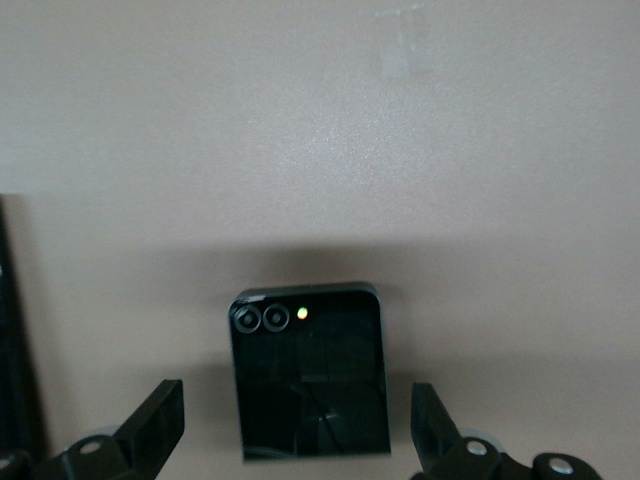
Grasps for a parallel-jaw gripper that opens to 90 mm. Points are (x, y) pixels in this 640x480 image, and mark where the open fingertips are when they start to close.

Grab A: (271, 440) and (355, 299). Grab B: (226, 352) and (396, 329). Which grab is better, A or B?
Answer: B

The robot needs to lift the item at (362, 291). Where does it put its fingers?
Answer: [[221, 372], [404, 359]]

